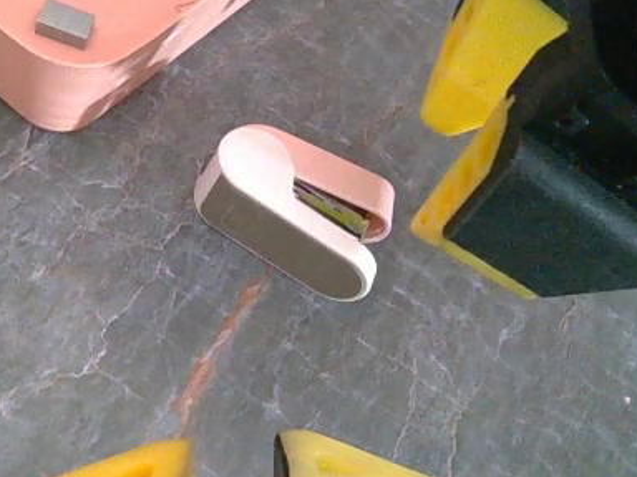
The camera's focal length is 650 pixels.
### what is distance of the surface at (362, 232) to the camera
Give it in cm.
22.5 cm, roughly.

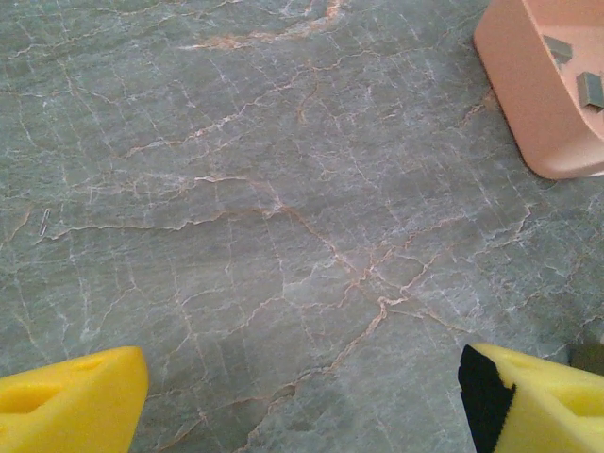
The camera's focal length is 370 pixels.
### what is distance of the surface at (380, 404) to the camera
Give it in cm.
15.5 cm, roughly.

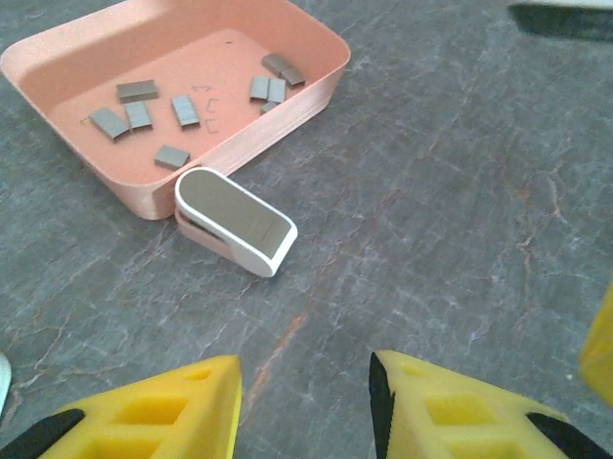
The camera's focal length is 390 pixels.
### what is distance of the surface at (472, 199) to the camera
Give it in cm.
26.7 cm, roughly.

